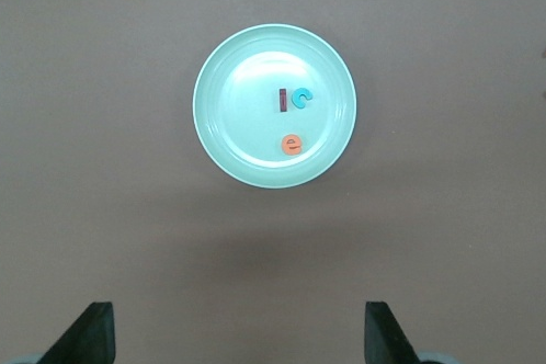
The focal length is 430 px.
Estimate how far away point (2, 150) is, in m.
0.546
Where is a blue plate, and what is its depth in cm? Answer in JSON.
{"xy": [246, 115], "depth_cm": 53.1}
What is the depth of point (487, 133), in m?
0.538
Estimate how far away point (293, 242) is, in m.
0.558
